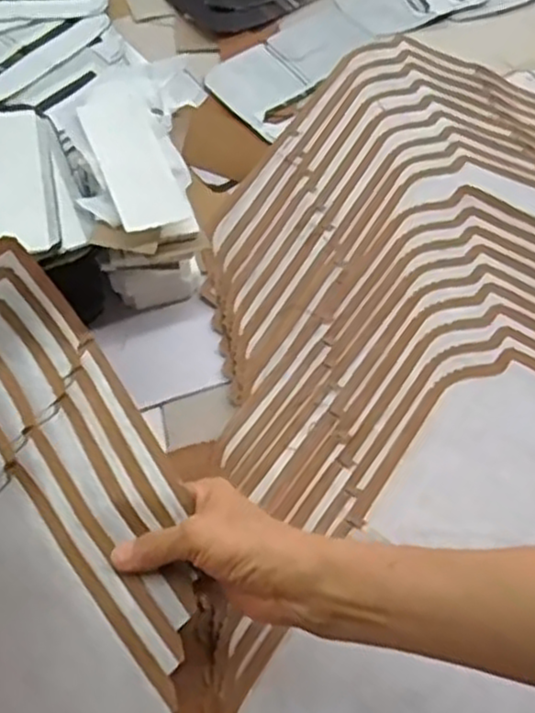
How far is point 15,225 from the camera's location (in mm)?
558

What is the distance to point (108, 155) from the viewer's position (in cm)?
56.8

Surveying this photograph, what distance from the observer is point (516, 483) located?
0.582 m

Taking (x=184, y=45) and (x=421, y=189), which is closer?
(x=421, y=189)

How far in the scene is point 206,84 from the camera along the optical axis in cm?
75.9

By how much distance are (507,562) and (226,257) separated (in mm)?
379

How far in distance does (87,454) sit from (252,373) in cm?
16.8

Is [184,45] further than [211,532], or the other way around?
[184,45]

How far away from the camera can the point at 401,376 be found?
2.025ft

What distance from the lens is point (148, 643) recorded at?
0.444 metres

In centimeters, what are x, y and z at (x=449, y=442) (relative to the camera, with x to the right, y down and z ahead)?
(14.1, 6.6, 59.2)

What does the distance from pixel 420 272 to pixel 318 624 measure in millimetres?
355

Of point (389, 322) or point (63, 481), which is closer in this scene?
point (63, 481)

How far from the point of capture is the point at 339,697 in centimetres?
48.7

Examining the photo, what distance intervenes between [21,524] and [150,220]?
0.231 metres

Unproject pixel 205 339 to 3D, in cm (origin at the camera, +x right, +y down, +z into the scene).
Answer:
(-5.3, -1.4, 62.4)

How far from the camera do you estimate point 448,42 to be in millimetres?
829

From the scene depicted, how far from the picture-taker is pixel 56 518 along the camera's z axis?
468mm

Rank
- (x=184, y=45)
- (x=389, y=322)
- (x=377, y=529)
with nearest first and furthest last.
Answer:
(x=377, y=529), (x=389, y=322), (x=184, y=45)

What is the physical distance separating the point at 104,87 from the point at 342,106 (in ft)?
0.841

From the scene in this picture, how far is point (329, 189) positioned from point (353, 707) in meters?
0.440

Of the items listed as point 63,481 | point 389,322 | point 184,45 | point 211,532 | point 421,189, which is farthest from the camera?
point 184,45

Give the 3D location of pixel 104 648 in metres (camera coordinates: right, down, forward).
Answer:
(-0.097, 0.171, 0.446)
